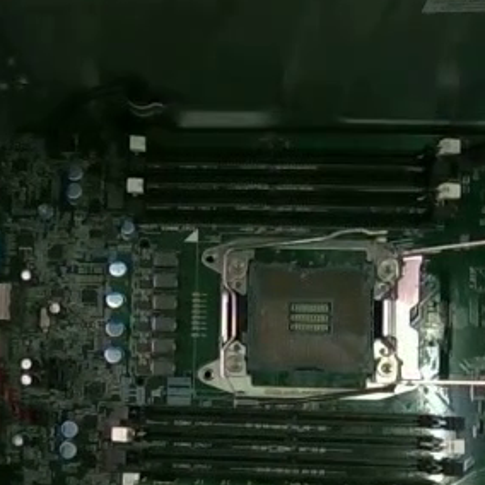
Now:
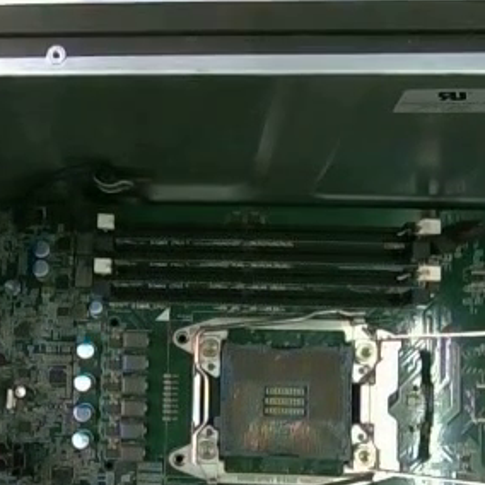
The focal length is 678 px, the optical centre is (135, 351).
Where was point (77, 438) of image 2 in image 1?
[109, 353]
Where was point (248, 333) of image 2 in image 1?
[274, 253]
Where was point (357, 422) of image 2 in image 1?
[380, 336]
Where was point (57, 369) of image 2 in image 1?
[89, 289]
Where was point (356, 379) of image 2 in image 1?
[378, 296]
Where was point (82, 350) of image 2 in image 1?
[115, 269]
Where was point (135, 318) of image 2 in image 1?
[165, 240]
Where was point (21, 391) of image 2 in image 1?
[55, 308]
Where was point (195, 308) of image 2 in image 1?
[223, 229]
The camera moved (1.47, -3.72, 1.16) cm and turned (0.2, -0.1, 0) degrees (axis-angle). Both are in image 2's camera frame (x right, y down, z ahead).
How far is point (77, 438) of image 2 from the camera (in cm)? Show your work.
Match in image 1: (109, 353)
Lens distortion: small
Corrected for the turn = (109, 353) rotated by (-0.2, 0.1, 0) degrees = (110, 355)
Shift in y = 355 - 438 = -83 px
Pixels from centre = 355 - 351 = 4 px
Depth = (focal length * move down - pixels from centre * move ahead) / shift = (678 * (-3.72) - 4 * 1.16) / (-83) = (-2522.16 - 4.64) / (-83) = -2526.8 / (-83) = 30.4 cm
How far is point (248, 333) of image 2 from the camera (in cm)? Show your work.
Match in image 1: (274, 253)
Lens distortion: small
Corrected for the turn = (274, 253) rotated by (-0.2, 0.1, 0) degrees = (275, 255)
Shift in y = 255 - 333 = -78 px
Pixels from centre = 255 - 351 = -96 px
Depth = (focal length * move down - pixels from centre * move ahead) / shift = (678 * (-3.72) - (-96) * 1.16) / (-78) = (-2522.16 - (-111.36)) / (-78) = -2410.8 / (-78) = 30.9 cm
